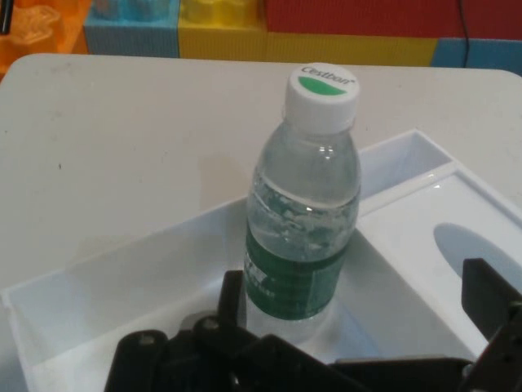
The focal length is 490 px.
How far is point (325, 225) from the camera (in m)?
0.248
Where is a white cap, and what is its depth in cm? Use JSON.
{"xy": [321, 90], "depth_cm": 21.1}
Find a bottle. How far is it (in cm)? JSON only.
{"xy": [305, 191], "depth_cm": 23.8}
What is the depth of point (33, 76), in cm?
52.8
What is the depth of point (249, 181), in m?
0.441
